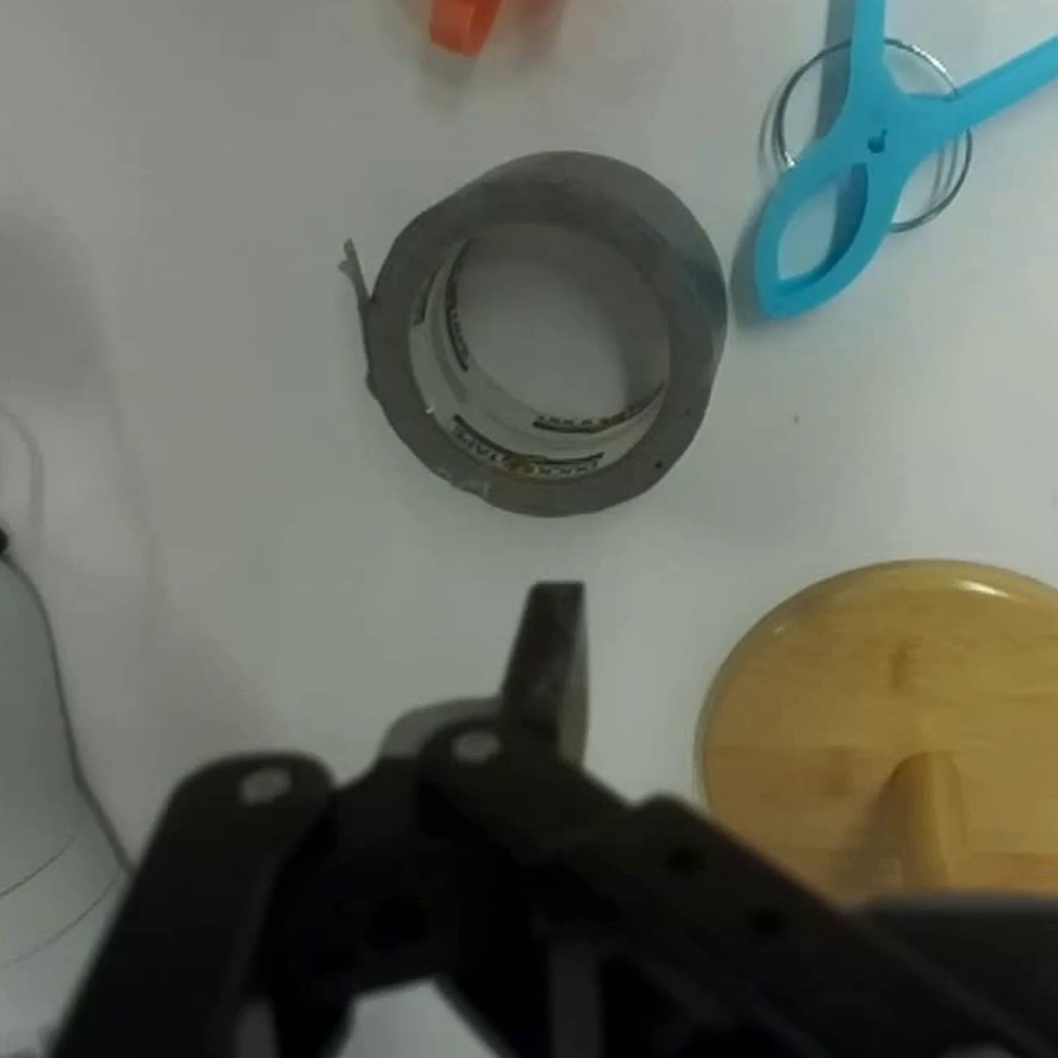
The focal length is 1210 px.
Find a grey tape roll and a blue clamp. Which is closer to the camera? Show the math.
Grey tape roll: pixel (540, 463), depth ≈ 37.2 cm
Blue clamp: pixel (890, 130), depth ≈ 33.4 cm
Depths: 33.4 < 37.2
Answer: blue clamp
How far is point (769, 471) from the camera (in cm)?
39.9
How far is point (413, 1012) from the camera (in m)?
0.513
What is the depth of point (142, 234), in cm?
39.3
